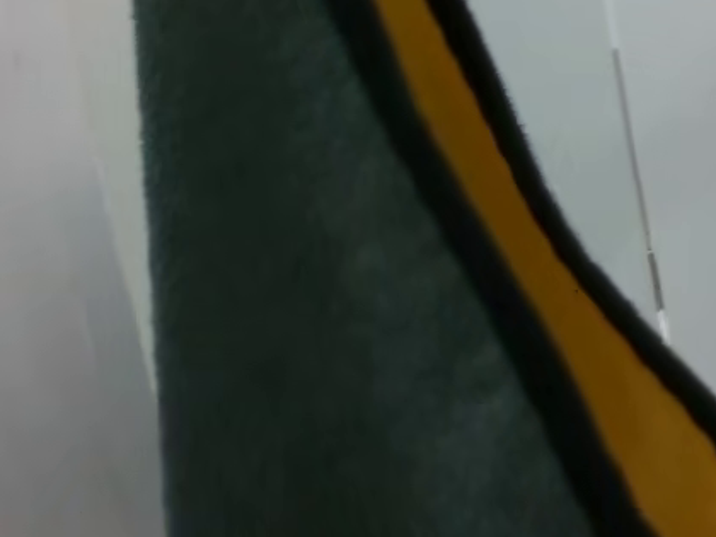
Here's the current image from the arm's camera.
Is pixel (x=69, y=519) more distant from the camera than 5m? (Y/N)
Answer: N
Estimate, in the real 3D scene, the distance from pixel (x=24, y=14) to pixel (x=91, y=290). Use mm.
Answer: 854mm
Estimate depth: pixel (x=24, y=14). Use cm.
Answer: 318.7cm
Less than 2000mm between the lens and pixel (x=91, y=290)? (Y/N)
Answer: N
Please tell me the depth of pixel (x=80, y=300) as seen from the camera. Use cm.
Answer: 308.4cm
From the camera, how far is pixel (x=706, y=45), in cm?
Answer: 72.4cm
